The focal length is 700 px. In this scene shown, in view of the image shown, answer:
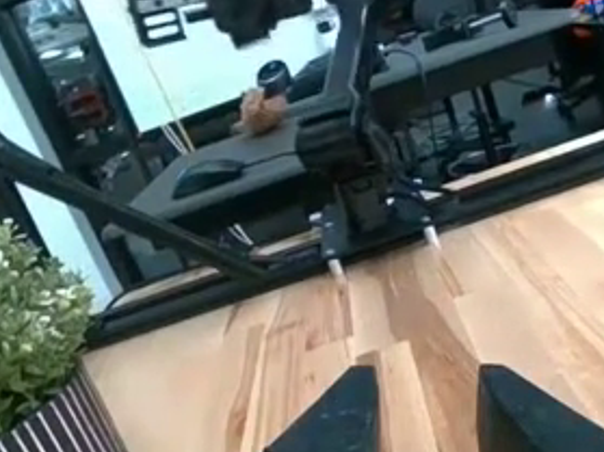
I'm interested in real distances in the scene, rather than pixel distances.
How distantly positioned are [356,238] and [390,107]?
391 millimetres

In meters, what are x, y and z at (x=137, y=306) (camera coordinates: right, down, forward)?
(-0.195, 0.097, 0.861)

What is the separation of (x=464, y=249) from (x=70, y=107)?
251.0cm

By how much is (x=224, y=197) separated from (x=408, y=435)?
59.7 cm

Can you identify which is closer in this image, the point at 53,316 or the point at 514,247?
the point at 53,316

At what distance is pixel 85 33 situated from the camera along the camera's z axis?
9.098 feet

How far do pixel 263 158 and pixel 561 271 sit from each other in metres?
0.552

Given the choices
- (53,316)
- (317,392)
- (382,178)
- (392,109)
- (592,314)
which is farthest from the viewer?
(392,109)

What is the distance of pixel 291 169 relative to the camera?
3.123ft

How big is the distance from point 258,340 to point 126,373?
14.5cm

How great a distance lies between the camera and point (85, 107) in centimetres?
288.4

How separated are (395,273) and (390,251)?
72mm

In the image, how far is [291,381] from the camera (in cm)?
55.2

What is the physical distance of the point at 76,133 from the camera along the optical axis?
2.939 meters

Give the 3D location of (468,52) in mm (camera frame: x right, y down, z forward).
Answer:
(269, -277, 1126)

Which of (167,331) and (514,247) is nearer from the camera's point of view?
(514,247)

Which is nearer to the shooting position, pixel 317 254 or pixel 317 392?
pixel 317 392

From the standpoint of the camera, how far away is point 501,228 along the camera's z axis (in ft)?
2.308

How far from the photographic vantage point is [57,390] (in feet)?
1.235

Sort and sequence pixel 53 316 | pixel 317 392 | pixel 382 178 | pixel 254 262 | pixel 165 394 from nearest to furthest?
1. pixel 53 316
2. pixel 317 392
3. pixel 165 394
4. pixel 382 178
5. pixel 254 262

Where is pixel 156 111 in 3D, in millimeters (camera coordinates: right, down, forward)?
(-552, -440, 2821)

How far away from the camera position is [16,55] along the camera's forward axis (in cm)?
288.1

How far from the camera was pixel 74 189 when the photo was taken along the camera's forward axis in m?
0.778
